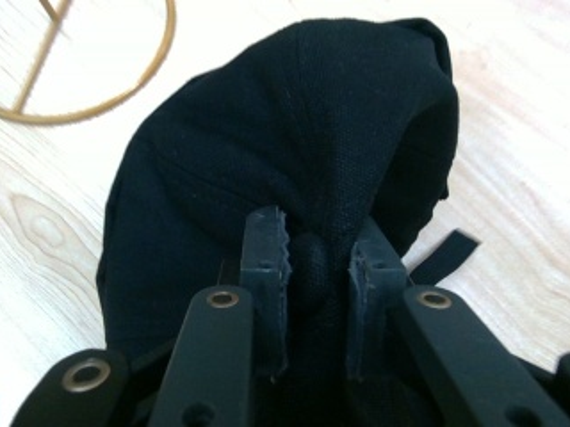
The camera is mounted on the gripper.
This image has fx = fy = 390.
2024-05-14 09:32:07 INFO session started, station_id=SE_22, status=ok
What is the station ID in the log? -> The station ID is SE_22.
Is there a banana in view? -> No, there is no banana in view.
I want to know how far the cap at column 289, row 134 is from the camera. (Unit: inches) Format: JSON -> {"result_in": 4.3}
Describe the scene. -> A robot gripper's two dark jaws are closed around a black fabric item that looks like a cap, above a pale wood-grain surface. Part of a tan, rounded loop is visible in the upper left corner.
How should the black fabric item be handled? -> Grip a fold of the fabric firmly but gently, and lift it slowly so it doesn't slip or snag.
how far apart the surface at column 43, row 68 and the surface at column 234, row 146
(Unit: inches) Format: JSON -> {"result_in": 8.1}
